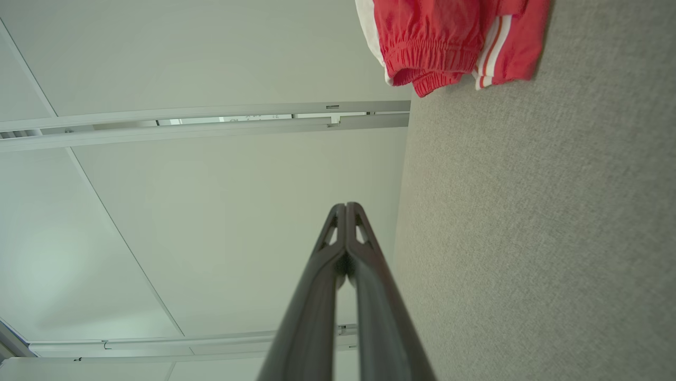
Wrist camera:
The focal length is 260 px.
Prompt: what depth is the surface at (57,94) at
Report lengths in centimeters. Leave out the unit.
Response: 64.1

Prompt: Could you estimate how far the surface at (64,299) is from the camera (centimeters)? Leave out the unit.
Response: 102.2

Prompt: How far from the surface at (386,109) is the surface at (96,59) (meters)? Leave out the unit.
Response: 0.731

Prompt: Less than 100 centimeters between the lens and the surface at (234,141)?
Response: Yes.

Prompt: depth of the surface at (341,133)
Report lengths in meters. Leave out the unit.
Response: 0.747

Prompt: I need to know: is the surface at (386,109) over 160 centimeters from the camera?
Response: No.

